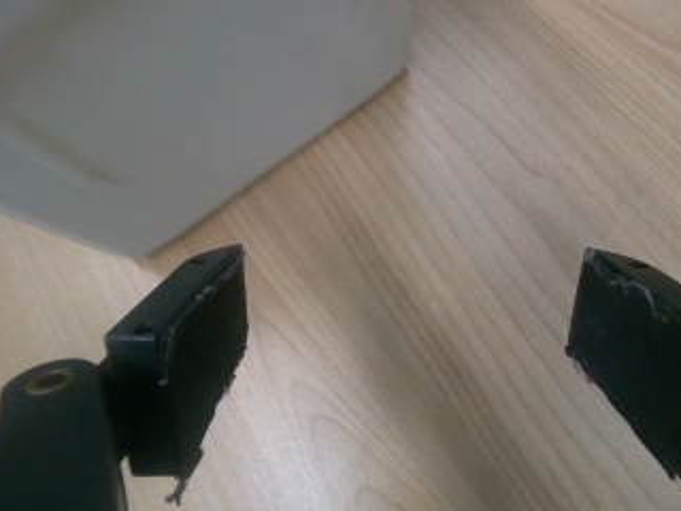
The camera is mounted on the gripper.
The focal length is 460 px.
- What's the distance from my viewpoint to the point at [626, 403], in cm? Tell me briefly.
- The point at [626, 403] is at a depth of 8.1 centimeters.
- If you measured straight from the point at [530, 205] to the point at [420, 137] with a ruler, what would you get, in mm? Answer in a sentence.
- In the real scene, the point at [530, 205] and the point at [420, 137] are separated by 55 millimeters, point to point.
